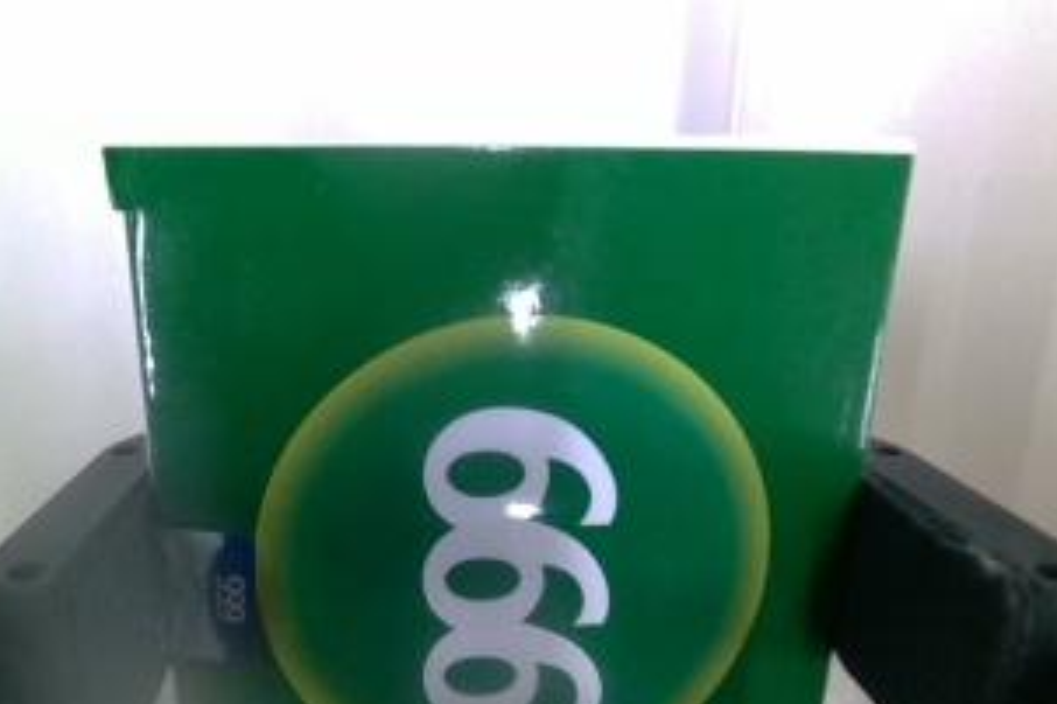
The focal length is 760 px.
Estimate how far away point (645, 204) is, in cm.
6.9
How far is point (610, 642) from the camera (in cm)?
8.0
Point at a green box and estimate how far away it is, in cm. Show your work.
Location: (512, 359)
Endpoints: (159, 493), (852, 493)
Span in the image = 852 - 159 = 693 px
Real span ~ 7.2 cm
Distance from the camera = focal length * real span / span in the image = 760 * 7.2 / 693 = 7.9 cm
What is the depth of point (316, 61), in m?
0.195
